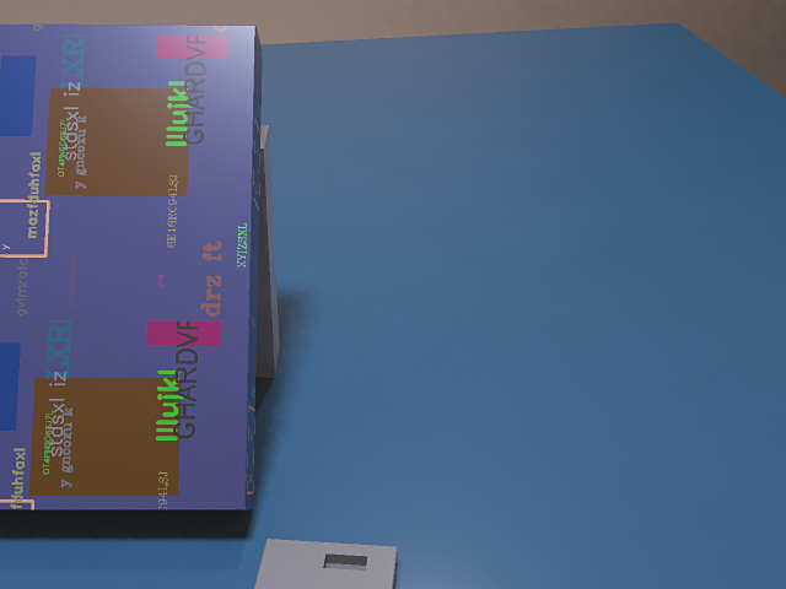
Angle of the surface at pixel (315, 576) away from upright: 90 degrees
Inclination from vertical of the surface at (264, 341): 0 degrees
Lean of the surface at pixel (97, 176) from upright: 39 degrees
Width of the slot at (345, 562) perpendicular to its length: 1 centimeter
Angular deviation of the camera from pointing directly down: 60 degrees
